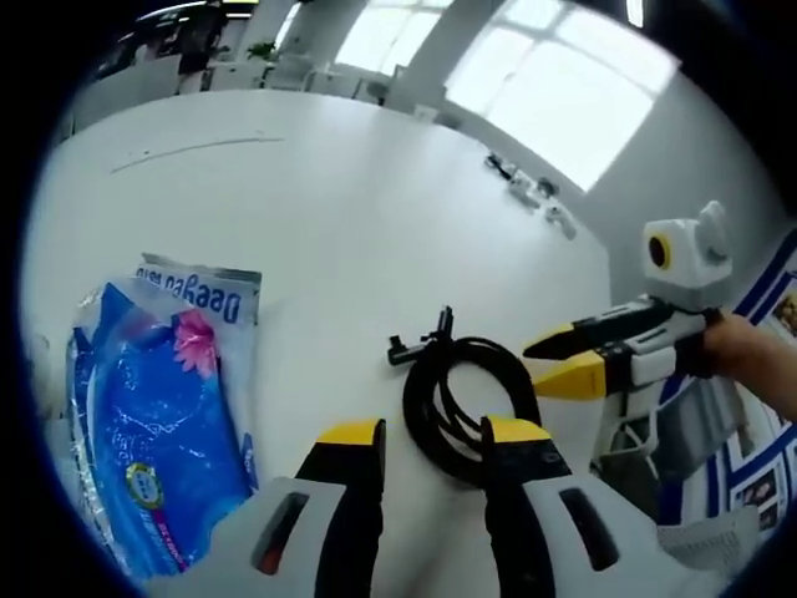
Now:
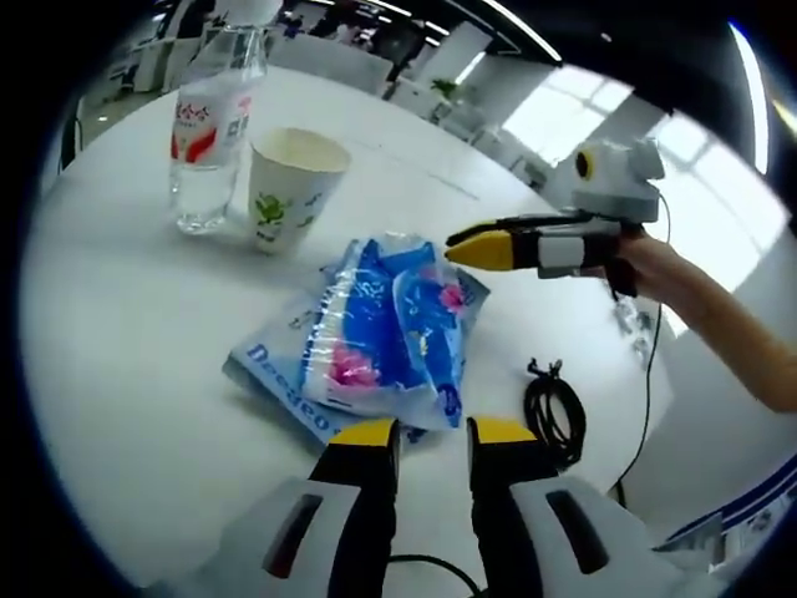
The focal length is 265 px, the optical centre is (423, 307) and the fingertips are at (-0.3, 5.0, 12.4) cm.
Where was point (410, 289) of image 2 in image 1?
[108, 389]
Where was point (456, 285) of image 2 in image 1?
[190, 307]
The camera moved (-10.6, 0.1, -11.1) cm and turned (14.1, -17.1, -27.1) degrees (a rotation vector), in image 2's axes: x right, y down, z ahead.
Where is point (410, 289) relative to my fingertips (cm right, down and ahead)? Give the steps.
Same point in image 1: (108, 389)
Lens distortion: too large to triangulate
Depth by eye ≈ 19.1 cm
Right of the camera = (x − centre x) × depth / focal length = (410 − 423) × 19.1 / 265 = -0.9 cm
Down from the camera = (y − centre y) × depth / focal length = (289 − 307) × 19.1 / 265 = -1.3 cm
From the fingertips = (right, down, depth) − fingertips = (-0.9, -1.3, 19.1) − (-0.3, 5.0, 12.4) = (-0.6, -6.3, 6.7) cm
Would closing now pinch that exact spot? no
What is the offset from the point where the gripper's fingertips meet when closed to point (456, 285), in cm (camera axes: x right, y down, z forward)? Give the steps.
Same point in image 1: (190, 307)
Lens distortion: too large to triangulate
Depth by eye ≈ 24.1 cm
Right of the camera = (x − centre x) × depth / focal length = (456 − 423) × 24.1 / 265 = 3.0 cm
Down from the camera = (y − centre y) × depth / focal length = (285 − 307) × 24.1 / 265 = -2.0 cm
From the fingertips = (right, down, depth) − fingertips = (3.0, -2.0, 24.1) − (-0.3, 5.0, 12.4) = (3.3, -7.0, 11.7) cm
Would closing now pinch that exact spot? no
